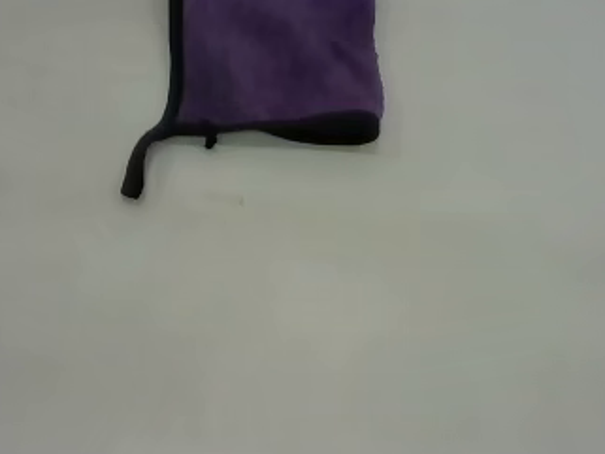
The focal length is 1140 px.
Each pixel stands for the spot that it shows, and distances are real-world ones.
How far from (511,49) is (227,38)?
0.150 metres

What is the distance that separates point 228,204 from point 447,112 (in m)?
0.125

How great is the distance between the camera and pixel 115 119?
22.70 inches

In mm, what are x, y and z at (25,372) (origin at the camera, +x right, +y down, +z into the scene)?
(-122, 64, 504)

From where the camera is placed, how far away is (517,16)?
2.047ft

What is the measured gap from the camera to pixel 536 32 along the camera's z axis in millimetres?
618

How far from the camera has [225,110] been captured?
573mm

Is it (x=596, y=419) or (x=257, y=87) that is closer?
(x=596, y=419)

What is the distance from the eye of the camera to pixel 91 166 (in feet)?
1.843

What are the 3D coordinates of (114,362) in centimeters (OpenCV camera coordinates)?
(-8.4, 6.1, 50.8)

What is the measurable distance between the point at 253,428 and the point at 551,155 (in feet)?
0.683

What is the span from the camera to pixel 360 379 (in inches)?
20.03

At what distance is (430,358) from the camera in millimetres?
516

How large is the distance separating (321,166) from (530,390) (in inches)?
5.90

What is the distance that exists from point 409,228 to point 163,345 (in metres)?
0.131

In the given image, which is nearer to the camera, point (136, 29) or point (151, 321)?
point (151, 321)

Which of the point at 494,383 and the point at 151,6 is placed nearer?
the point at 494,383

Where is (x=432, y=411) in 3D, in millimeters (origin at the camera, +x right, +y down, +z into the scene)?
(57, 81, 502)

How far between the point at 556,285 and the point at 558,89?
0.116 meters

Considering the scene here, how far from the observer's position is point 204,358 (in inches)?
20.12

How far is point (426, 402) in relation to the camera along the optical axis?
50.5cm
